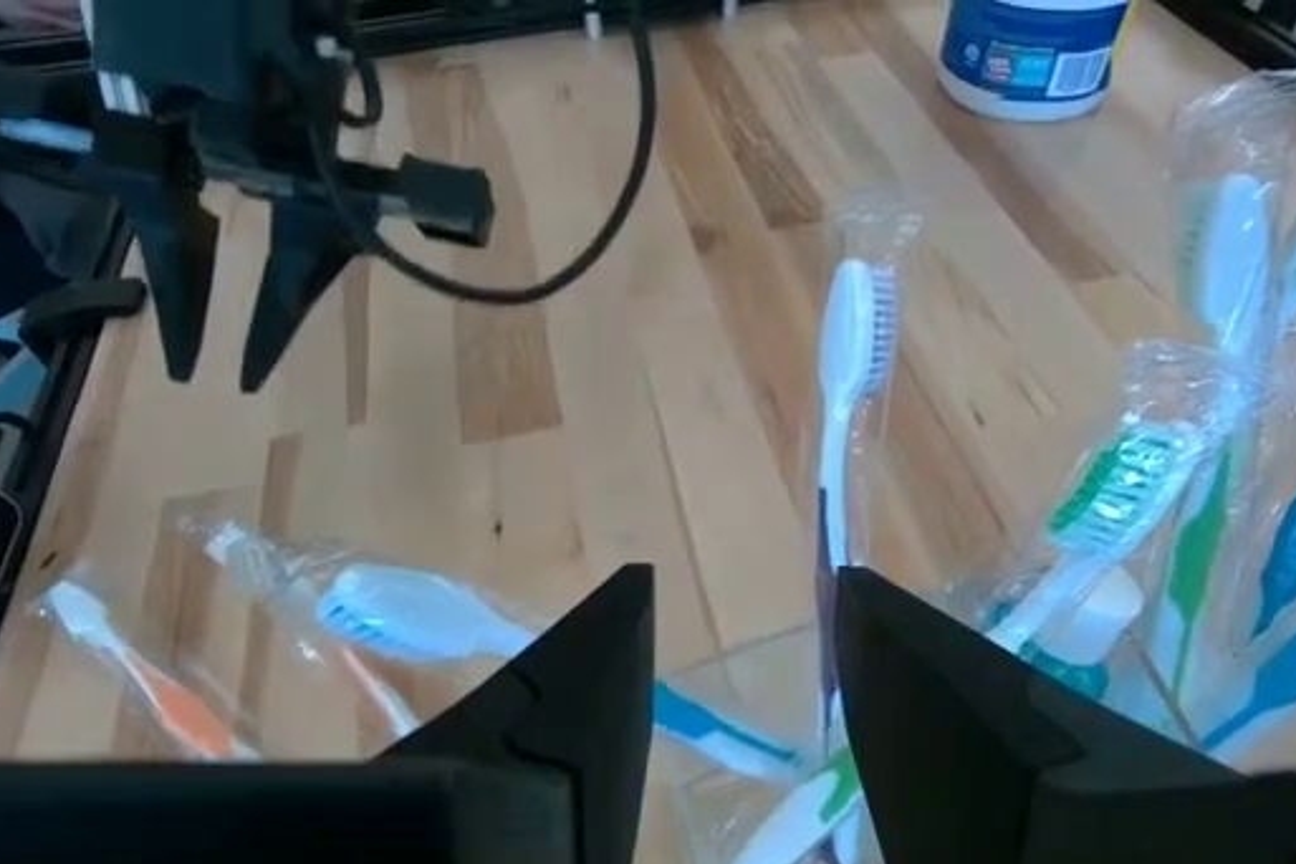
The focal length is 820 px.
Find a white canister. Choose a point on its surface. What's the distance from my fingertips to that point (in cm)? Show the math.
Where the fingertips would meet: at (746, 598), depth ~ 10.9 cm
White canister: at (1024, 59), depth ~ 48.7 cm
Forward = object depth - fingertip depth = 48.7 - 10.9 = 37.8 cm
Right of the fingertips ~ 20.3 cm
Down from the fingertips ~ -25.6 cm
Total distance = sqrt(forward**2 + right**2 + down**2) = sqrt(37.8**2 + 20.3**2 + (-25.6)**2) = 50.0 cm
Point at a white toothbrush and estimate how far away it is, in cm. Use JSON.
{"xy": [822, 804], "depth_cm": 21.7}
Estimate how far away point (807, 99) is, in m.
0.550
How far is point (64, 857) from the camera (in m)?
0.035
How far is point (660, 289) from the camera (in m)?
0.432
